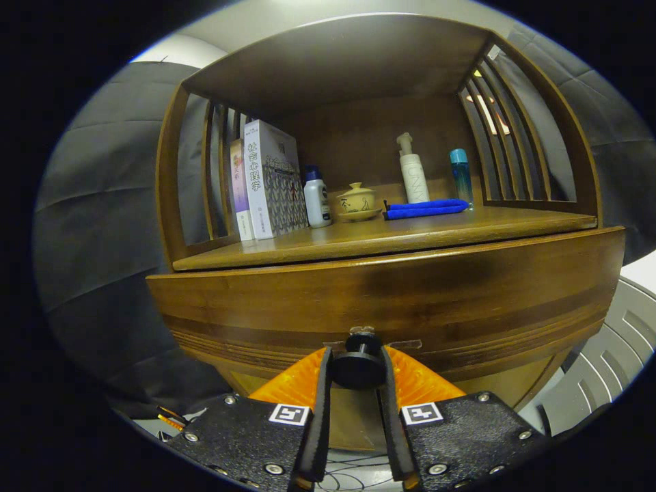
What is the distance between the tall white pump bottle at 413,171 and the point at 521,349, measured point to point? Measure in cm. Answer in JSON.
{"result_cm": 39}
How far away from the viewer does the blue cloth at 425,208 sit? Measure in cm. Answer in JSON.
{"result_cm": 33}
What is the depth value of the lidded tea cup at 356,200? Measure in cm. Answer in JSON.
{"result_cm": 40}
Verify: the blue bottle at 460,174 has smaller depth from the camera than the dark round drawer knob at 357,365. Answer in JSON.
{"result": false}
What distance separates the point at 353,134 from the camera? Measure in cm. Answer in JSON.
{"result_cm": 49}
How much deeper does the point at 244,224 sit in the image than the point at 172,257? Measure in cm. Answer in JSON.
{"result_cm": 16}
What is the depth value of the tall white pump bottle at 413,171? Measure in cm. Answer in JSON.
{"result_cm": 40}
